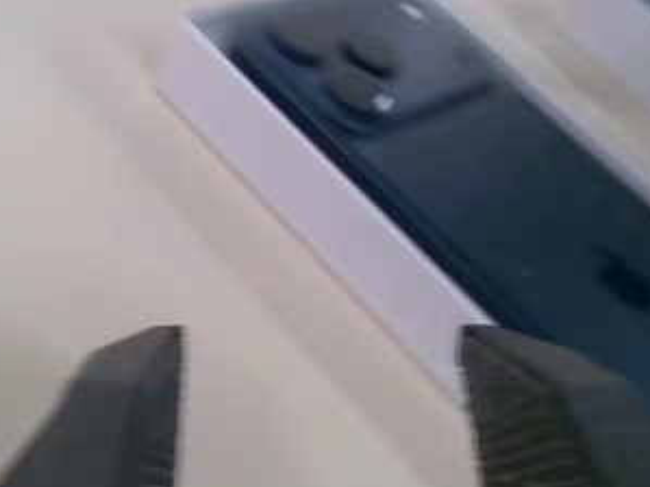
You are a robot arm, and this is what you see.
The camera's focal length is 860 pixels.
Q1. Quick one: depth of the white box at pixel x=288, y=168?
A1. Approx. 7.4 inches.

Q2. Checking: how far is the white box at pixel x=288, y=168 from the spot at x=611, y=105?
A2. Approx. 6.4 inches.

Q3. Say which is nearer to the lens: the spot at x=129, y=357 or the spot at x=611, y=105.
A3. The spot at x=129, y=357.

